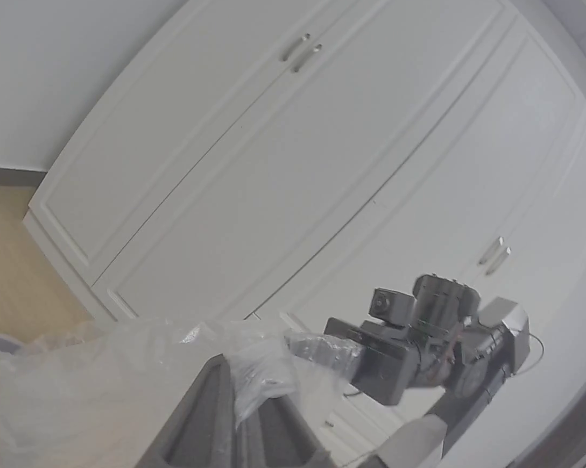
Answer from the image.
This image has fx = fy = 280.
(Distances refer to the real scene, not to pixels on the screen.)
Distance, the spot at pixel [230, 256] to the spot at pixel [332, 239]? Answer: roughly 27.3 centimetres
Where along the depth axis is the spot at pixel [332, 239], counting from the camera? Answer: roughly 73.9 centimetres
How far does the camera sit from the spot at pixel [247, 301]? Answer: roughly 75.2 centimetres
Could you work out the distance between the spot at pixel [133, 76] and the spot at pixel [274, 87]? Answer: roughly 43.5 centimetres
Estimate how far from the lens the spot at pixel [274, 19] is. Answer: roughly 66.7 centimetres
depth of the spot at pixel [274, 87] Answer: roughly 69.1 centimetres
How far does the camera sit from the spot at pixel [133, 76]? Answer: roughly 66.9 centimetres
Is the spot at pixel [230, 256] nearer than 31 centimetres to the camera or not? Yes or no? Answer: no
